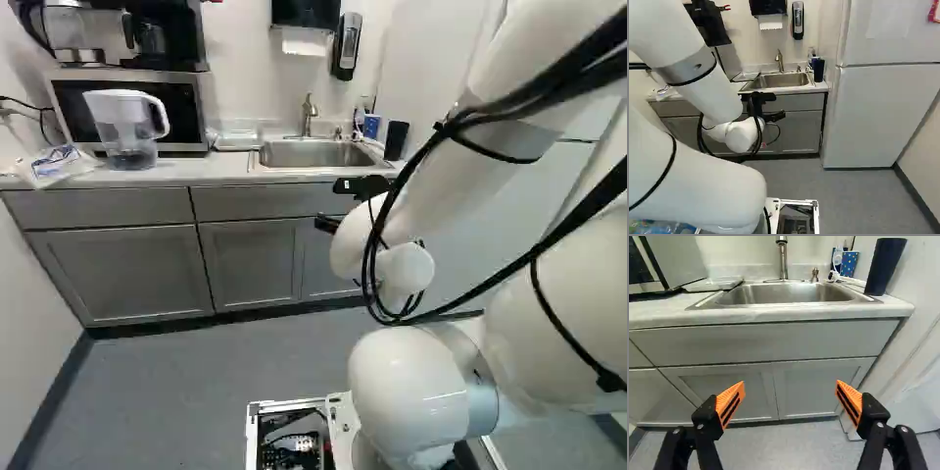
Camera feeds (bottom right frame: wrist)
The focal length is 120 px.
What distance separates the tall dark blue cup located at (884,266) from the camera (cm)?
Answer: 37.7 centimetres
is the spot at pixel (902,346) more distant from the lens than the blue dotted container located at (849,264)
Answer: no
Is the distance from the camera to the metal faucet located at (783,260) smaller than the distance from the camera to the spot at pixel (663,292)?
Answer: no
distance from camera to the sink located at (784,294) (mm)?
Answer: 725 millimetres
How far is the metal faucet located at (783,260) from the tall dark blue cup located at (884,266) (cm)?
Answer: 51.2 centimetres
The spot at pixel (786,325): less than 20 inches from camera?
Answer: yes
